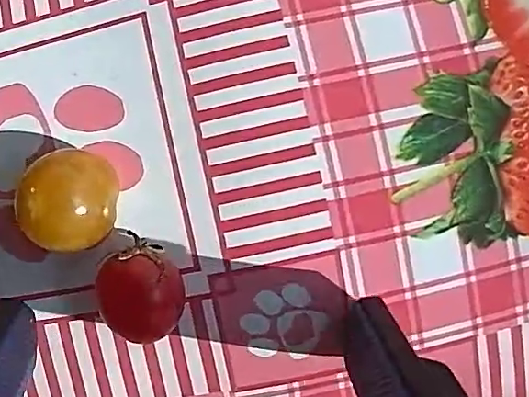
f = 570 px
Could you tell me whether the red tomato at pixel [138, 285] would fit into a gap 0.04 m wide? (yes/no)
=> Yes.
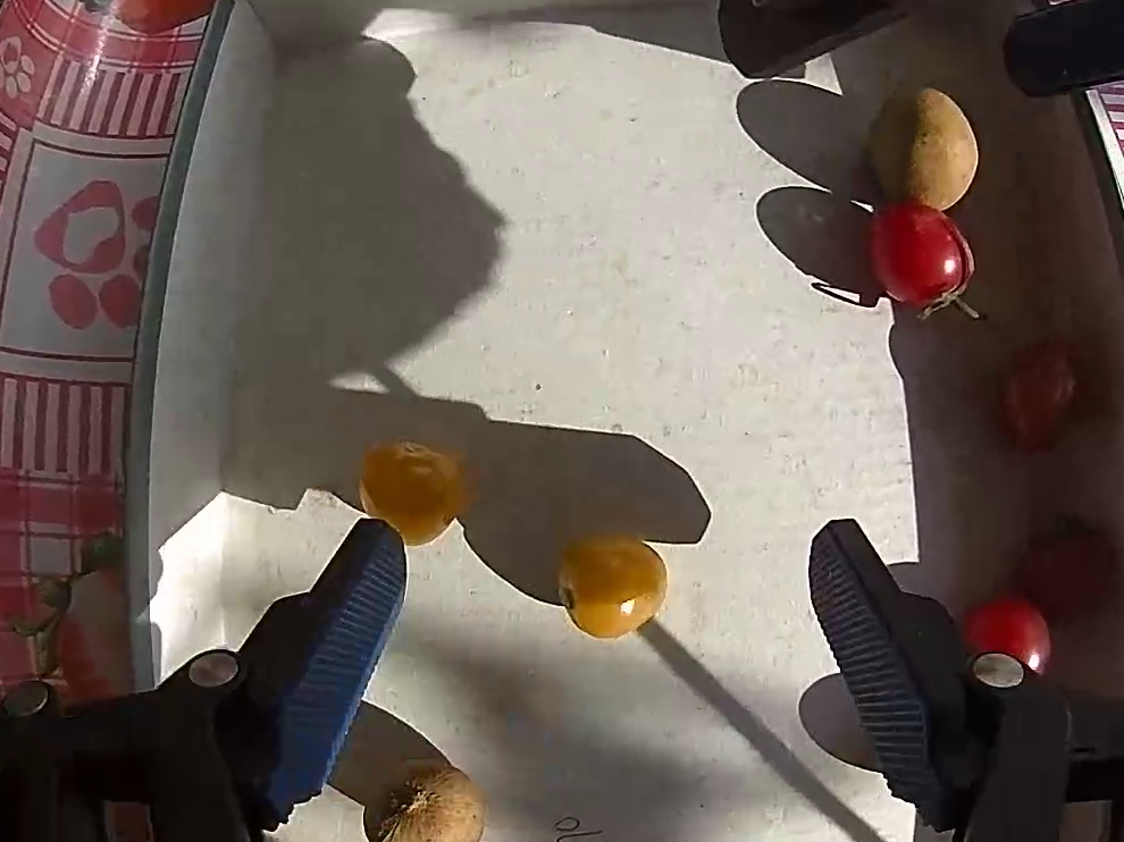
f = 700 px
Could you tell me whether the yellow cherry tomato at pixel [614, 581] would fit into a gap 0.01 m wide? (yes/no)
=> No.
